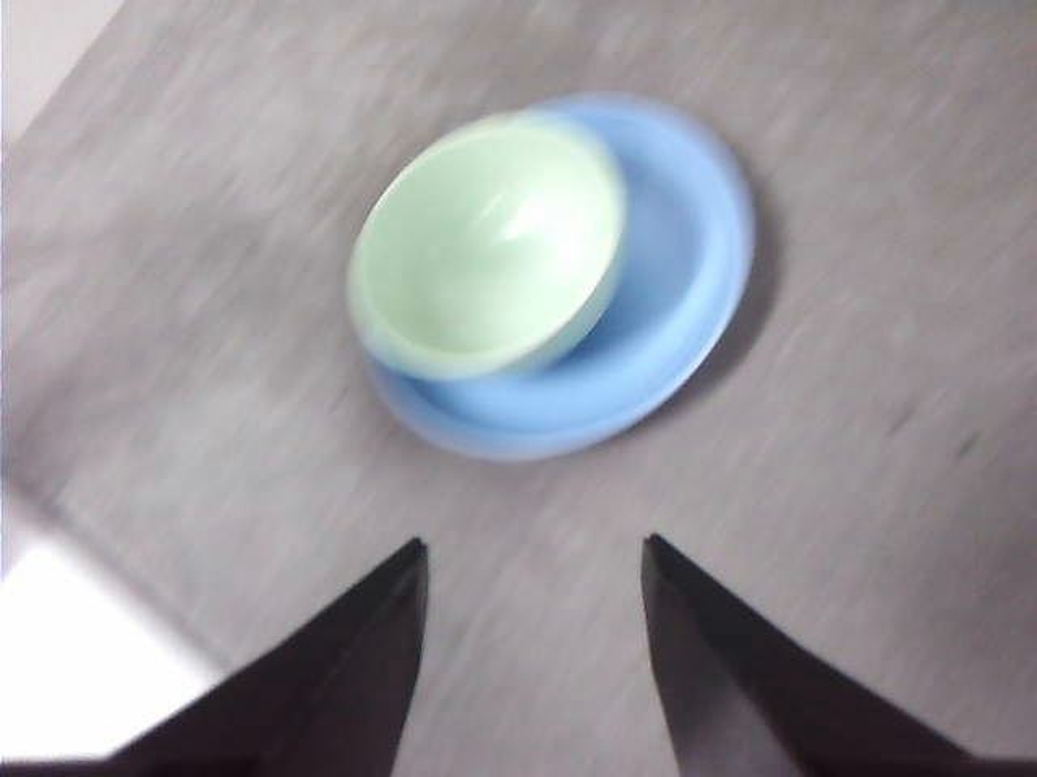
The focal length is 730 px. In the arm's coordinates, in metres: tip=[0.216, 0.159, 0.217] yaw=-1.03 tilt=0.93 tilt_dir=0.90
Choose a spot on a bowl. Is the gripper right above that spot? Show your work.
Bowl: at (488, 242)
Spot straight below the gripper: (744, 681)
Error right in the image: about -0.106 m
Error up in the image: about 0.226 m
Image right, in the arm's axes = (cos(yaw), sin(yaw)) = (cos(-1.03), sin(-1.03)) = (0.515, -0.857)
Image up, in the arm's axes = (-sin(yaw), cos(yaw)) = (0.857, 0.515)
Move = error right * image right + error up * image up = -0.106 * (0.515, -0.857) + 0.226 * (0.857, 0.515) = (0.139, 0.207) m
Target = tip + move = (0.216, 0.159) + (0.139, 0.207) = (0.355, 0.366) m
Length of the move = sqrt(0.139^2 + 0.207^2) = 0.249 m
Lined up (within 0.02 m)? 0.249 >= 0.02, so no
